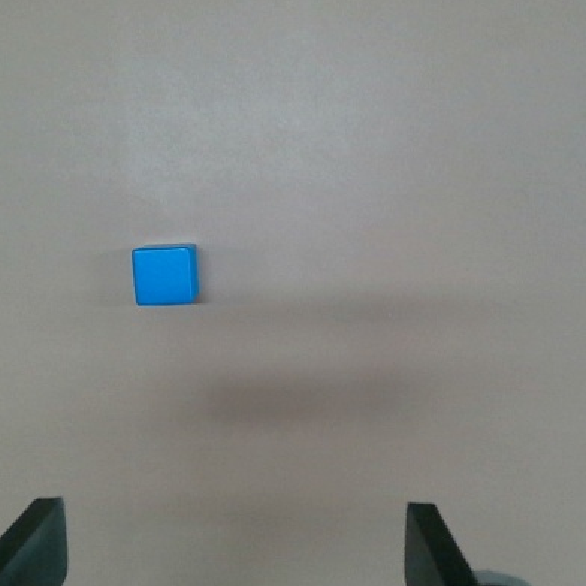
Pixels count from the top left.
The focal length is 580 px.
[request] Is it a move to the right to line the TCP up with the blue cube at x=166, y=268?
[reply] no
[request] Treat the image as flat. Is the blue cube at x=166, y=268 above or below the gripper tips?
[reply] above
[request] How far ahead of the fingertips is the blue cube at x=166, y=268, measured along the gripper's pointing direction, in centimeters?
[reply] approx. 34.3 centimeters
